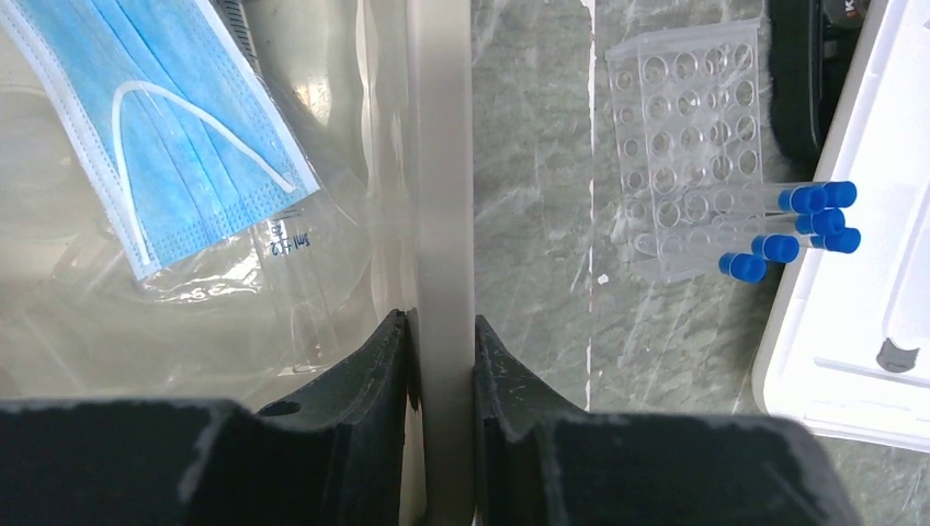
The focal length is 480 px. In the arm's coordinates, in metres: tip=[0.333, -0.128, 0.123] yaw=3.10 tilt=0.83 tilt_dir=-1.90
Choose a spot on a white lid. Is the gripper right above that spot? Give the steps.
White lid: pixel (850, 307)
Where the gripper would land: (391, 277)
Gap right in the image ≈ 0.301 m
Gap up in the image ≈ -0.023 m
Image right, in the arm's axes = (cos(yaw), sin(yaw)) = (cos(3.10), sin(3.10)) = (-0.999, 0.042)
Image up, in the arm's axes = (-sin(yaw), cos(yaw)) = (-0.042, -0.999)
Move = gap right * image right + gap up * image up = 0.301 * (-0.999, 0.042) + (-0.023) * (-0.042, -0.999) = (-0.300, 0.036) m
New position = tip + move = (0.333, -0.128) + (-0.300, 0.036) = (0.033, -0.092) m
Distance to move = sqrt((-0.300)^2 + 0.036^2) = 0.302 m
Lined up (within 0.02 m)? 0.302 >= 0.02, so no
